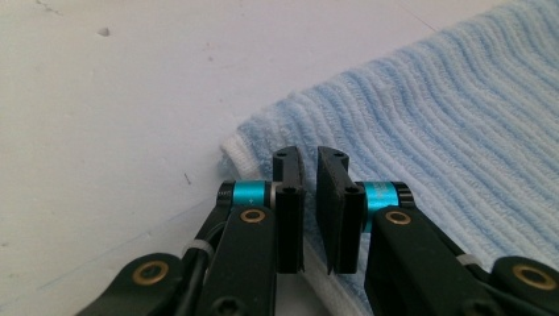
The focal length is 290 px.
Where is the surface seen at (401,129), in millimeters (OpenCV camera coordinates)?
(58, -13, 135)

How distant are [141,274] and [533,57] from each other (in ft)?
0.747

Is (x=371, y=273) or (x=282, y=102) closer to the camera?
(x=371, y=273)

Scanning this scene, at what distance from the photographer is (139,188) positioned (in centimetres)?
10.6

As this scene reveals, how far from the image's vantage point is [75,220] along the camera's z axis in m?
0.097

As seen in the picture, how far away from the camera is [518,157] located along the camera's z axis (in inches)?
5.29

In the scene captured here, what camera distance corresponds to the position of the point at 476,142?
0.446 ft

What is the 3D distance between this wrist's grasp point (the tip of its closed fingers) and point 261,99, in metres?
0.048

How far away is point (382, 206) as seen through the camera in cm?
7.6

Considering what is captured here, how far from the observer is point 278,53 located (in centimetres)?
16.1

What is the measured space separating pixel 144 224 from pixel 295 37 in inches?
5.24

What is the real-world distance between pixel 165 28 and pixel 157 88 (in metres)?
0.048

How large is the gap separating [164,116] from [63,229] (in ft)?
0.186

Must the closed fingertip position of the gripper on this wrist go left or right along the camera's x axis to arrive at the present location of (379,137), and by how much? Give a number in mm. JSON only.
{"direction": "right", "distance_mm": 32}

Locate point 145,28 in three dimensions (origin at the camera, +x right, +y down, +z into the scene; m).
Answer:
(-0.073, -0.071, 0.157)

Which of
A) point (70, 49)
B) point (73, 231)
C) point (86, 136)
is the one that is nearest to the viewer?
point (73, 231)

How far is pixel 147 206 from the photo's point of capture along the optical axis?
0.103 m

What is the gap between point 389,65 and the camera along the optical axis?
138mm

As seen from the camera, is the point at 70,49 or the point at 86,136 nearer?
the point at 86,136

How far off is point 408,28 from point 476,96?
75 mm

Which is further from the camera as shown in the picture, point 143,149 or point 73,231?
point 143,149

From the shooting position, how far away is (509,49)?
16.7 centimetres

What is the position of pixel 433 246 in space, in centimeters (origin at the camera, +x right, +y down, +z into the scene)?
(3.3, 1.9, 6.0)

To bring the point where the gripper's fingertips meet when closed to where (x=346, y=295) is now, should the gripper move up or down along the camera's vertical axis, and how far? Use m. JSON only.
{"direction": "down", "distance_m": 0.031}

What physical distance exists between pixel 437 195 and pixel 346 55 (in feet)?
0.326

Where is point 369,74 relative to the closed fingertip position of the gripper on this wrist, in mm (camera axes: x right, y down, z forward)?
(32, -45, 20)

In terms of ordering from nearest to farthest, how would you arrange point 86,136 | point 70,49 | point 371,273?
point 371,273 < point 86,136 < point 70,49
